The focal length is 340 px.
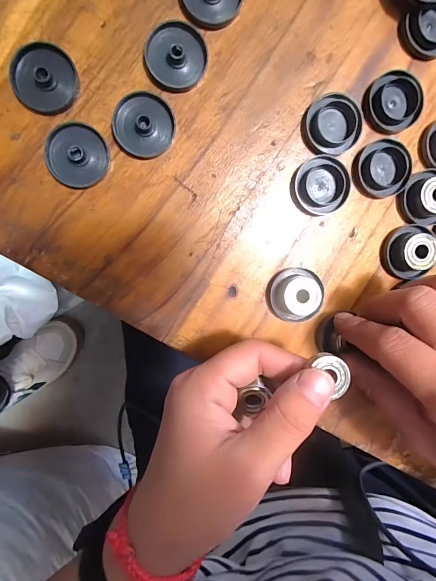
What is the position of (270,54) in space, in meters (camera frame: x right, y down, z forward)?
(0.030, -0.132, 0.189)

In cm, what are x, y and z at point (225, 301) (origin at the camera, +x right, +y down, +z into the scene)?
(0.5, 0.6, 20.3)

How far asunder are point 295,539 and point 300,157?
11.44 inches

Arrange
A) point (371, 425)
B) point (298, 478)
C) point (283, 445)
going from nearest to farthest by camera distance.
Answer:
1. point (283, 445)
2. point (371, 425)
3. point (298, 478)

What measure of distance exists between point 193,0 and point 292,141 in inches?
3.53

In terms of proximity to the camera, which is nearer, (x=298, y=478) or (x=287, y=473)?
(x=287, y=473)

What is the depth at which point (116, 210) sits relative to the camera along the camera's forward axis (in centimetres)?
18.9

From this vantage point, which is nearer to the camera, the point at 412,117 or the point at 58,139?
the point at 58,139

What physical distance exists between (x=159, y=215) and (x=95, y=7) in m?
0.111

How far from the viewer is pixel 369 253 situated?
209 millimetres

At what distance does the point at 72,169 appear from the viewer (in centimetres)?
18.2

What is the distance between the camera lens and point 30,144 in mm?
180

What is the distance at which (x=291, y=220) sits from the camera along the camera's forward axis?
201 millimetres

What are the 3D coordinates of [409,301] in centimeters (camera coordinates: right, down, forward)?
(9.0, 0.5, 15.8)

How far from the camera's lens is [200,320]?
202 mm

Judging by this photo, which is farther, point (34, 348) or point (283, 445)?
point (34, 348)

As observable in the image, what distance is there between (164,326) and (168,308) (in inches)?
0.45

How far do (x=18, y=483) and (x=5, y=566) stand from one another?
0.435 feet

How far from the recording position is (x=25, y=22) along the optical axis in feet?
0.569

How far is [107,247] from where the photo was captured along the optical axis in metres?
0.191

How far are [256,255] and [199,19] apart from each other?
0.131 metres

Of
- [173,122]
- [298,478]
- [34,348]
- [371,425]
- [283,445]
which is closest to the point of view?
[283,445]

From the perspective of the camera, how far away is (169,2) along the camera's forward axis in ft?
0.589
